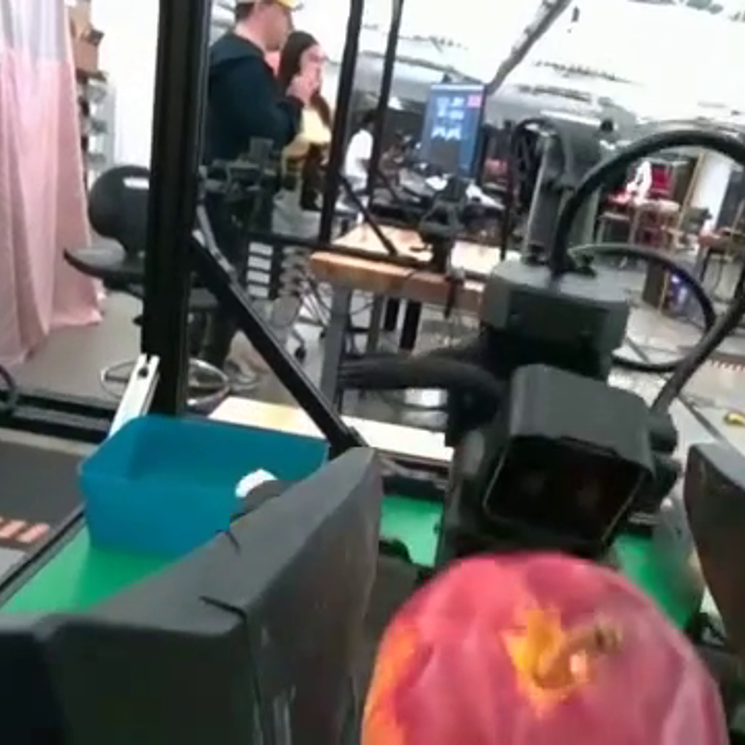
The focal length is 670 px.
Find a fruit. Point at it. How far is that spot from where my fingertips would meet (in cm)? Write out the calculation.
Where the fingertips would meet: at (524, 483), depth ≈ 10.9 cm
Fruit: at (545, 646), depth ≈ 12.2 cm
Forward = object depth − fingertip depth = 12.2 − 10.9 = 1.3 cm
Right of the fingertips ≈ 0.5 cm
Down from the fingertips ≈ 3.2 cm
Distance = √(forward² + right² + down²) = √(1.3² + 0.5² + 3.2²) = 3.5 cm
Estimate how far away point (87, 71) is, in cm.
344.8
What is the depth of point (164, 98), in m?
0.600
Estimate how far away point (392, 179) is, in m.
3.535
